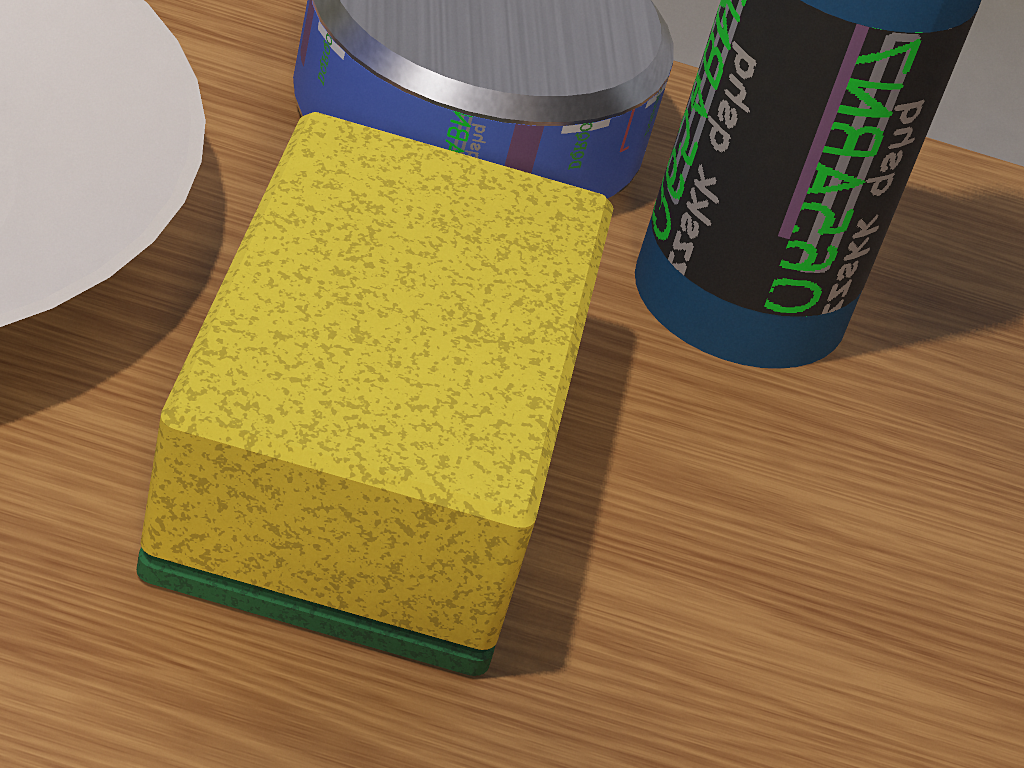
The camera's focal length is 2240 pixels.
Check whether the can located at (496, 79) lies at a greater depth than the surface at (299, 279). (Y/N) Y
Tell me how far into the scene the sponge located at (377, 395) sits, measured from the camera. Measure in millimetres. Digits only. 391
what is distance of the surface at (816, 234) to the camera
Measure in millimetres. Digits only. 464
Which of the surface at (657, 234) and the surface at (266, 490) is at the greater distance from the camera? surface at (657, 234)
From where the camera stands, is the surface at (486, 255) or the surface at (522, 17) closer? surface at (486, 255)
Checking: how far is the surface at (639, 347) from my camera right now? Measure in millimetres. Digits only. 484
